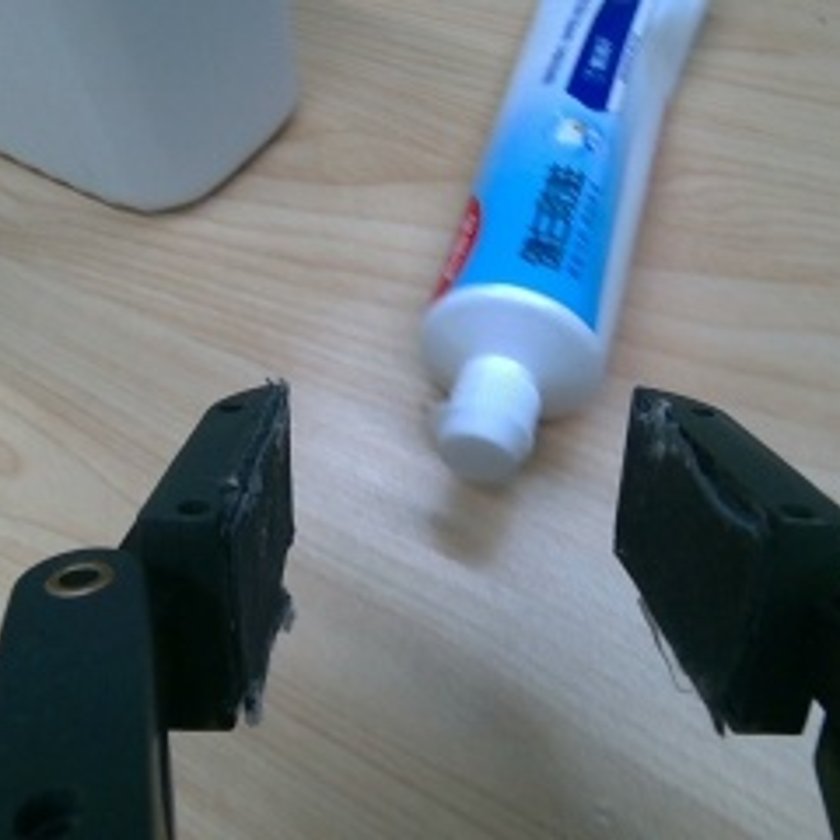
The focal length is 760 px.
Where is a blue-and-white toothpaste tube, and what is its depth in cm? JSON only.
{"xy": [523, 316], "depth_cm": 14.2}
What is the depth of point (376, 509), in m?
0.160
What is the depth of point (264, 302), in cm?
19.1
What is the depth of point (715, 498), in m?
0.081
